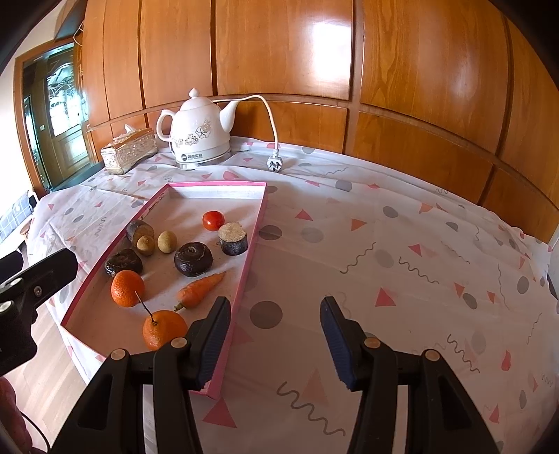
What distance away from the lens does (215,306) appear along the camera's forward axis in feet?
0.347

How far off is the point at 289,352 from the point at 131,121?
3.438ft

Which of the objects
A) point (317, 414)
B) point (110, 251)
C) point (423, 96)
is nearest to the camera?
point (317, 414)

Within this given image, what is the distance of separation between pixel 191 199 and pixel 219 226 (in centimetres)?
11.8

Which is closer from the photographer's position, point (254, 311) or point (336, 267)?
point (254, 311)

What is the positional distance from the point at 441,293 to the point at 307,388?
211mm

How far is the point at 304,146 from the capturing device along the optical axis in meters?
0.502

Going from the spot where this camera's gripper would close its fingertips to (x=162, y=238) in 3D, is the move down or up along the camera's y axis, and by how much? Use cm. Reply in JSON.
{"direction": "up", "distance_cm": 4.4}

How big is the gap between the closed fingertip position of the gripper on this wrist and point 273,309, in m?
0.079

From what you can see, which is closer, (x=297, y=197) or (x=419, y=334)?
(x=419, y=334)

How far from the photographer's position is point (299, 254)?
261 millimetres

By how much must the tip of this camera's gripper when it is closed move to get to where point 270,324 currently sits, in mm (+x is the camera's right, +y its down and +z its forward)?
(-5, 38, 62)

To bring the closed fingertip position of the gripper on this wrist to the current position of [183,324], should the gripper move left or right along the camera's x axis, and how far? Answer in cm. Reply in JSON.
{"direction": "left", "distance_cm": 7.8}

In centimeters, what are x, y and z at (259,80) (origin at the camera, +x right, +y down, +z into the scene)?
(-3.9, -41.5, 42.7)

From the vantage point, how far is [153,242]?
24.6cm

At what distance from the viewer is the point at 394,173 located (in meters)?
0.421

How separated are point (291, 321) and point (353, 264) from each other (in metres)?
0.110

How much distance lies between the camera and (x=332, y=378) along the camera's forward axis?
0.151 metres

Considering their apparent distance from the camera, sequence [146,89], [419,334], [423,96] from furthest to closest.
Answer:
[146,89] > [423,96] > [419,334]

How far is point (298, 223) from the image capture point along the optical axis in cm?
30.6

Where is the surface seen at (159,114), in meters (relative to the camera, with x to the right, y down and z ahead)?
(-0.432, -0.490, 0.615)

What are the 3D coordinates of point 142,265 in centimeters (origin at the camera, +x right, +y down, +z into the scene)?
(-16.0, 2.6, 22.5)

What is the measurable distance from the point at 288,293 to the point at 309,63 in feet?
1.597

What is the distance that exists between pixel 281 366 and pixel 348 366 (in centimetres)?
11.1

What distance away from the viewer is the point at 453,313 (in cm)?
18.9

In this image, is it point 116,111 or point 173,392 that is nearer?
point 173,392

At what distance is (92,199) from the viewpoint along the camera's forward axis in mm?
408
